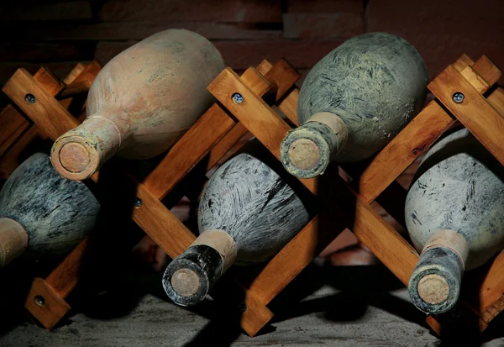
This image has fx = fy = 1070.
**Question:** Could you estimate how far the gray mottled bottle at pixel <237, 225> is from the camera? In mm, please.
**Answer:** 671

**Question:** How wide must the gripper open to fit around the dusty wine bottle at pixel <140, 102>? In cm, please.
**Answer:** 6.5

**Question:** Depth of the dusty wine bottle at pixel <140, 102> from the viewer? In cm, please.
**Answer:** 66.9

